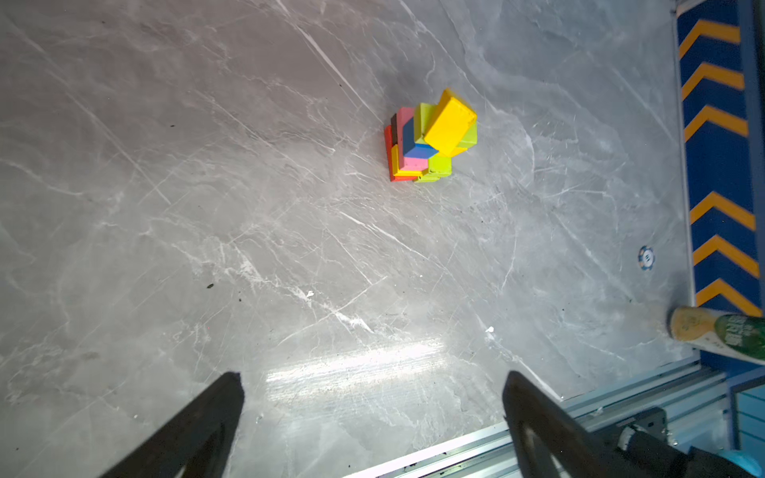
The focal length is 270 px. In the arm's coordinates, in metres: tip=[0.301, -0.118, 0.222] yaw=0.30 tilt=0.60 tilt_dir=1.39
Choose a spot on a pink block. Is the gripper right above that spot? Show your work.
Pink block: pixel (407, 163)
Going straight down, the gripper lands at: (311, 295)
Gap right in the picture ≈ 0.093 m
Gap up in the picture ≈ 0.132 m
Picture right, in the arm's axes = (cos(yaw), sin(yaw)) = (cos(0.30), sin(0.30)) = (0.955, 0.296)
Picture up, in the arm's axes = (-sin(yaw), cos(yaw)) = (-0.296, 0.955)
Move = gap right × picture right + gap up × picture up = 0.093 × (0.955, 0.296) + 0.132 × (-0.296, 0.955) = (0.050, 0.154) m
New position = tip + move = (0.301, -0.118) + (0.050, 0.154) = (0.351, 0.036) m
Length of the move = √(0.050² + 0.154²) = 0.162 m
Lined up (within 0.02 m)? 0.162 ≥ 0.02, so no
